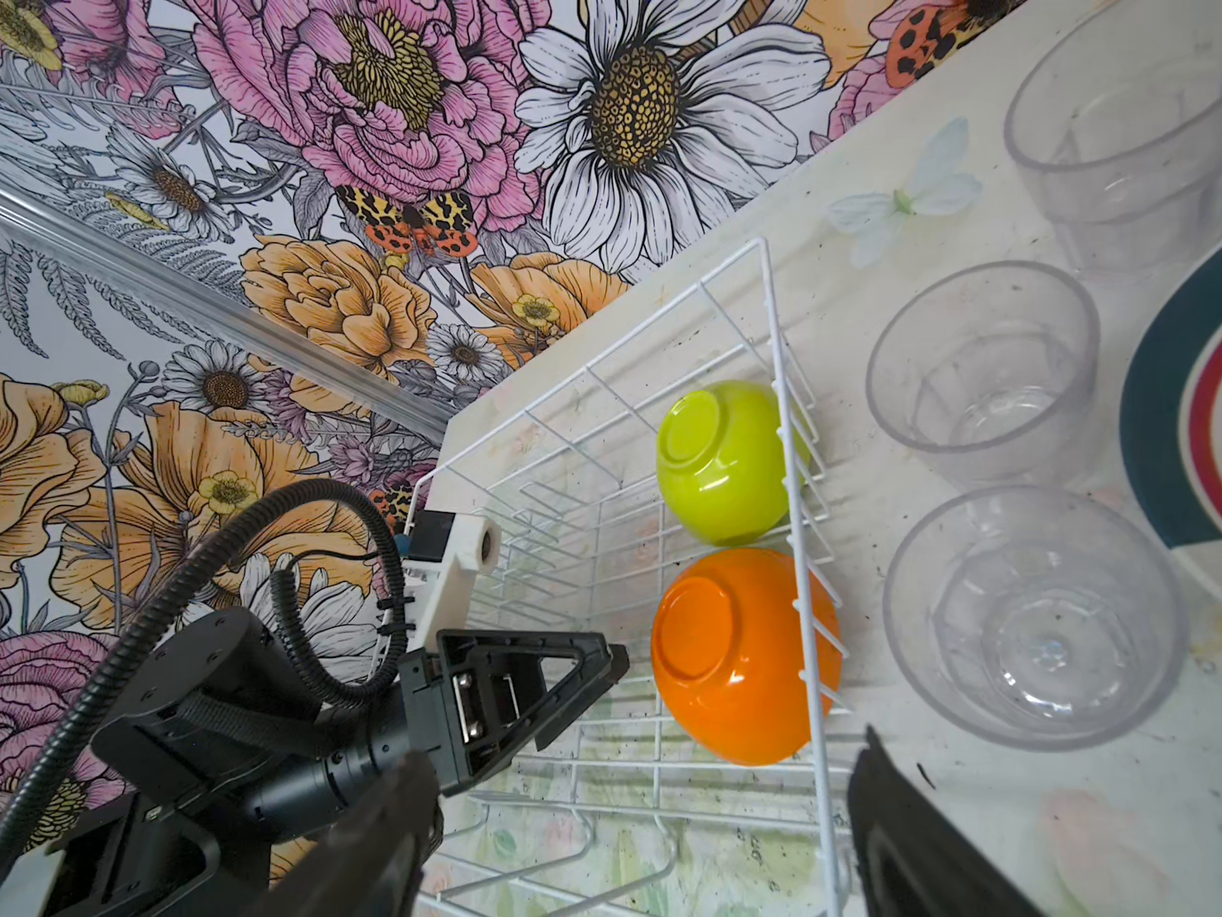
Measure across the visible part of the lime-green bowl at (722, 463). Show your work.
True span: about 8.0 cm
Edge pixels: (657, 470), (783, 458)
Span in the image = sqrt((783 - 657)^2 + (470 - 458)^2) = 127 px
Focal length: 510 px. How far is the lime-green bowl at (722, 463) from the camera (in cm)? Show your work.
Depth = focal length * true span / span in the image = 510 * 8.0 / 127 = 32.1 cm
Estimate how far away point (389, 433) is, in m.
0.907
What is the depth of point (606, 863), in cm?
35.9
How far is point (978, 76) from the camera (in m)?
0.371
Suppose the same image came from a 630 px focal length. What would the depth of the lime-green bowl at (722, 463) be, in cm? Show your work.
Depth = focal length * true span / span in the image = 630 * 8.0 / 127 = 39.7 cm
